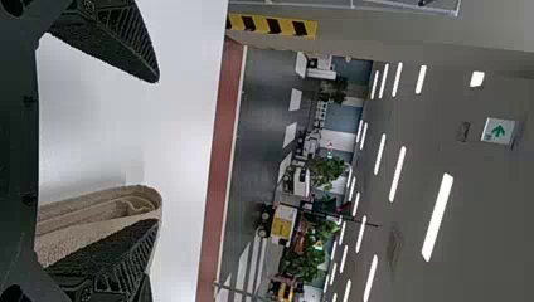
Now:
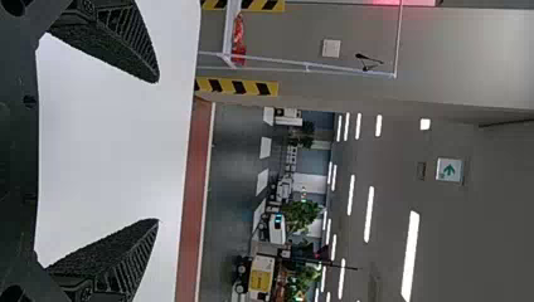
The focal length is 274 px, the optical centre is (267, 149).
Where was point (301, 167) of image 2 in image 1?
[330, 124]
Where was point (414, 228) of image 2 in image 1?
[446, 190]
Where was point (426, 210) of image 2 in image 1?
[462, 173]
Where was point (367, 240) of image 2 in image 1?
[392, 200]
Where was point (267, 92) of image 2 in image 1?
[304, 32]
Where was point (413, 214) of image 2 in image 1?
[447, 177]
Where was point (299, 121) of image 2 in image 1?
[332, 74]
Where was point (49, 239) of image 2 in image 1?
[64, 118]
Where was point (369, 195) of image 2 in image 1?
[400, 156]
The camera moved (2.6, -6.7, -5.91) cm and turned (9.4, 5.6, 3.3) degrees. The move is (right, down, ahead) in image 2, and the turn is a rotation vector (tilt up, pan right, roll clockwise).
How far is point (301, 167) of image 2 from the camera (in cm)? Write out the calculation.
Match in image 1: (330, 124)
Lens distortion: small
Without the rotation = (330, 124) rotated by (-9.4, -5.6, -3.3) degrees = (302, 166)
Shift in x = 302 − 301 = 1 px, too small to triangulate
Estimated depth ≈ 1244.1 cm
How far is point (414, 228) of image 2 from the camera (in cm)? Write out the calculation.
Match in image 1: (446, 190)
Lens distortion: small
Without the rotation = (446, 190) rotated by (-9.4, -5.6, -3.3) degrees = (419, 224)
Shift in x = 419 − 414 = 5 px, too small to triangulate
Estimated depth ≈ 371.5 cm
